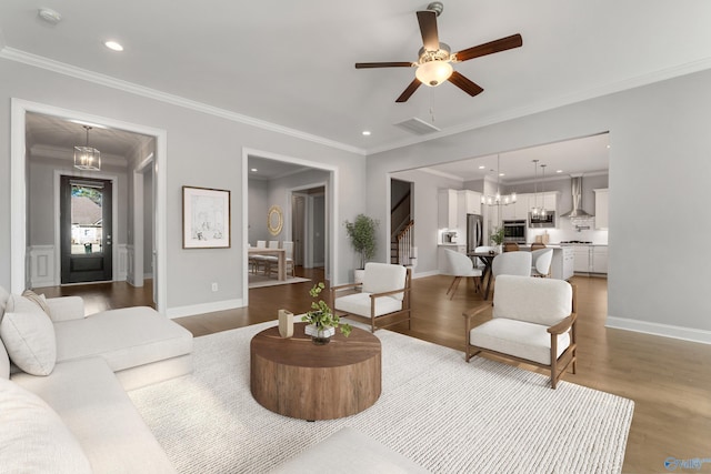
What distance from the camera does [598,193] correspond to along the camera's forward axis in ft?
27.8

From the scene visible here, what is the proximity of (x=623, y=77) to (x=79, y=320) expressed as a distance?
6121 mm

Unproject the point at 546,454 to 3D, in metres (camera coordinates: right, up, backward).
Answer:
(1.02, -1.17, -1.71)

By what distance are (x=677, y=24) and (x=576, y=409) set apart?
11.3ft

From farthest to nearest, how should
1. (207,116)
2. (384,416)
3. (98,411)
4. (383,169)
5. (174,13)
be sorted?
(383,169), (207,116), (174,13), (384,416), (98,411)

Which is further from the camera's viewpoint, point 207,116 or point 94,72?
point 207,116

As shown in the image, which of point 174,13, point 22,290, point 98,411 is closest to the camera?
point 98,411

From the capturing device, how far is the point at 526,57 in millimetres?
3346

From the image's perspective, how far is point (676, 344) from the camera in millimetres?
3359

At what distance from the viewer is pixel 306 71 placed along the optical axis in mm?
3654

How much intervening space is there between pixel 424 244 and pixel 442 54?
21.4 feet

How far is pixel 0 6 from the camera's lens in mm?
2617

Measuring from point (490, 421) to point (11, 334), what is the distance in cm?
277

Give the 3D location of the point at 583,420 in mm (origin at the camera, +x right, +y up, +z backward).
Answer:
(1446, -1161, -2012)

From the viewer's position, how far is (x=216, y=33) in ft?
9.74

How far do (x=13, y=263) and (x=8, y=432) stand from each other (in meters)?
3.66

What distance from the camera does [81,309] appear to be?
288 cm

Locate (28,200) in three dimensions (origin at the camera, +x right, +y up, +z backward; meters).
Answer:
(-6.89, 0.77, -6.70)

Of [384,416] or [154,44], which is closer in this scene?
[384,416]

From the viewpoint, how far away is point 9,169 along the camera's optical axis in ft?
10.7

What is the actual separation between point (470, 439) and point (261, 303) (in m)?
4.08

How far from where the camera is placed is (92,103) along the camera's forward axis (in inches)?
148

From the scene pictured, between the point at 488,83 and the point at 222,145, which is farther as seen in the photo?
the point at 222,145
